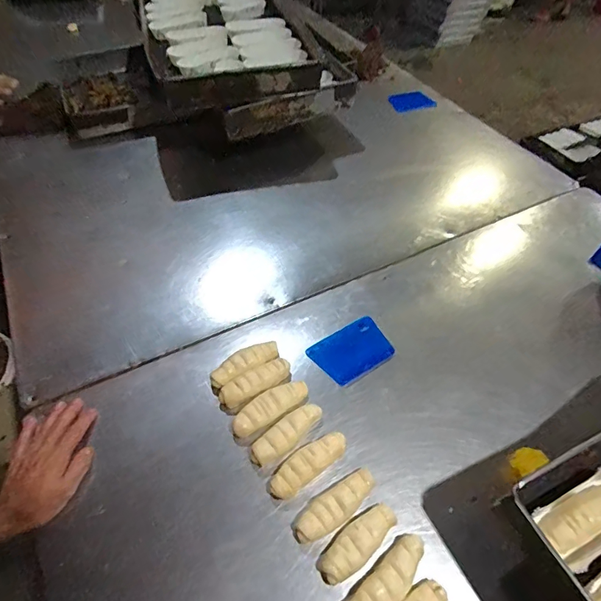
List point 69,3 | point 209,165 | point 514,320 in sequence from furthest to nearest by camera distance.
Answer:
point 69,3 → point 209,165 → point 514,320

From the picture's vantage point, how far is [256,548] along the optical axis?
0.509 metres

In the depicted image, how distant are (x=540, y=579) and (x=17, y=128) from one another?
154.9 cm

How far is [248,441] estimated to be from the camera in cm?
58.2

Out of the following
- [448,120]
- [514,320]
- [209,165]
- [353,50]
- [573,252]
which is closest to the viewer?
[514,320]

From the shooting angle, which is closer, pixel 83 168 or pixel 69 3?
pixel 83 168

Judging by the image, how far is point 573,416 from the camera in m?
0.630

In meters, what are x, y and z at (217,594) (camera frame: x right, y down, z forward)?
(-0.097, 0.346, 0.482)

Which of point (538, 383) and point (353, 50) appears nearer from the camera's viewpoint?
point (538, 383)

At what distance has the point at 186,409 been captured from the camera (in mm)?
619

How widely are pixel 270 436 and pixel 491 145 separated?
3.369ft

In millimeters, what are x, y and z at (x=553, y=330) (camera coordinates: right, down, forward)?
(452, 53, 738)

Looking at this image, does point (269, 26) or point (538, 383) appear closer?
point (538, 383)

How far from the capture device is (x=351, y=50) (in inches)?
55.24

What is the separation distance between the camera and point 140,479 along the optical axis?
55.4 centimetres

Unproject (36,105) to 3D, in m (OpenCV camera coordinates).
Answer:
(-0.739, -0.546, 1.161)

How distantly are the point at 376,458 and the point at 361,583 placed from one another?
153 millimetres

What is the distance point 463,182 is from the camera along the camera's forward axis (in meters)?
1.028

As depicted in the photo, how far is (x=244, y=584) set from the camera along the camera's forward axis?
48.7cm

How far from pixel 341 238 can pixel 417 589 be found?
2.037ft

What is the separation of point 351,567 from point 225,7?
1.370 meters

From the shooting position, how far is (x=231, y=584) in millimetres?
487

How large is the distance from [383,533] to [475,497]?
0.141 meters
